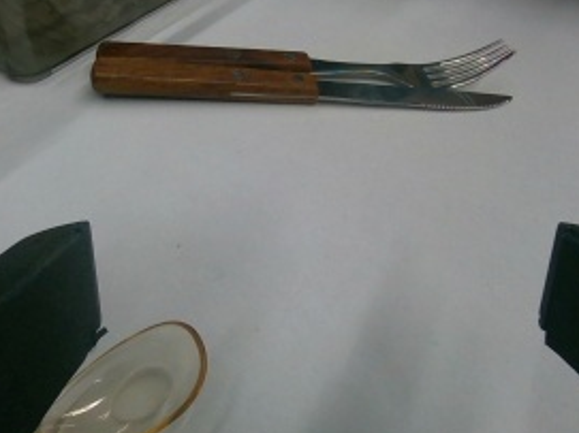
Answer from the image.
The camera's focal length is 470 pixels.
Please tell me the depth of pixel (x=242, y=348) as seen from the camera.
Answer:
5.5 inches
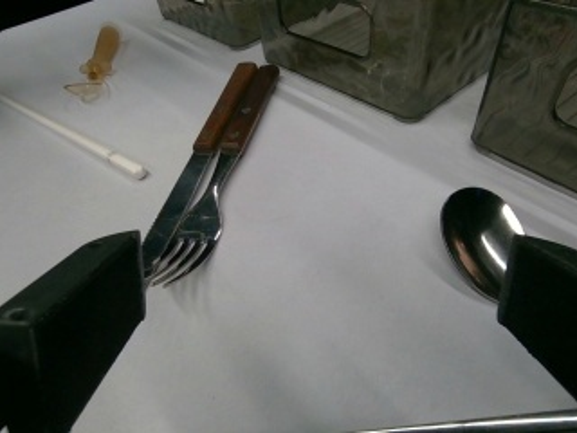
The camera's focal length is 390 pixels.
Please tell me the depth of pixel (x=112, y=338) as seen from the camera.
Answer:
3.1 inches
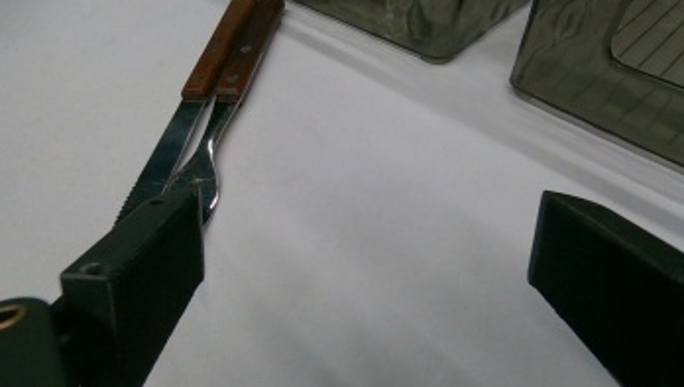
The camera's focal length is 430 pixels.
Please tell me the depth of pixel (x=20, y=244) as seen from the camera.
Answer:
6.4 inches
